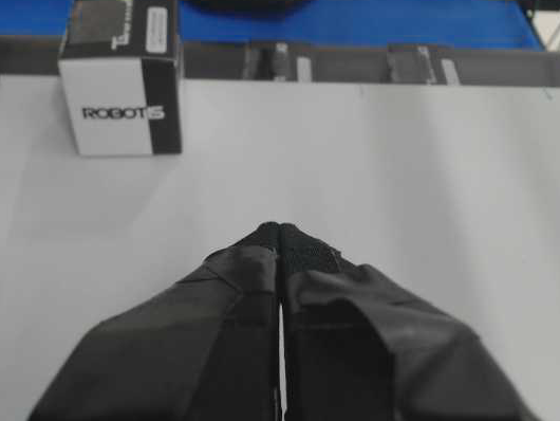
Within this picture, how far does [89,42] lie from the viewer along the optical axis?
280 mm

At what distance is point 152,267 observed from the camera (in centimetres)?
26.9

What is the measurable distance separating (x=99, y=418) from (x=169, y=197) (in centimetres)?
23.6

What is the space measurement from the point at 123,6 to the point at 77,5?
0.02m

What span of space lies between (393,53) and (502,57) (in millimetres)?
157

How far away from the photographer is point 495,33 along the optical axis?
684 mm

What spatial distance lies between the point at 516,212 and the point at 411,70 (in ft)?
0.60

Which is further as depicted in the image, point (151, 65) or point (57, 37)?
point (57, 37)

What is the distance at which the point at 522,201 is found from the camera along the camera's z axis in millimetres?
308

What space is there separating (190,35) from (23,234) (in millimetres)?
412

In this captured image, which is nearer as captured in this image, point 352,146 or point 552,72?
point 352,146

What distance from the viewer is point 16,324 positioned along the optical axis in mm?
247

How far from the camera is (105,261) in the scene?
0.885 feet

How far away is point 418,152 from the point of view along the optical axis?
328 mm

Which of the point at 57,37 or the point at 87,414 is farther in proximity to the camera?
the point at 57,37

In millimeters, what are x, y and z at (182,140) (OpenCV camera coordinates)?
(-45, -32, 311)

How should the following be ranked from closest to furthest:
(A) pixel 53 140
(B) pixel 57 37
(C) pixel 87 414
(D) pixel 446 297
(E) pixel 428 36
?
(C) pixel 87 414 < (D) pixel 446 297 < (A) pixel 53 140 < (B) pixel 57 37 < (E) pixel 428 36

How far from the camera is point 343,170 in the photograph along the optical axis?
315 mm

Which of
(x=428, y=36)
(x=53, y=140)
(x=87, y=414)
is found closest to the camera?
(x=87, y=414)

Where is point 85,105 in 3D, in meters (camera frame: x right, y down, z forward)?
(-0.083, -0.045, 0.289)

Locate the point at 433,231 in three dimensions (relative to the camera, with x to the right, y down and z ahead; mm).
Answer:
(67, 9, 291)

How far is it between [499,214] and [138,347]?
252mm

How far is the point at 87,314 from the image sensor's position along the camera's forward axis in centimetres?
25.1
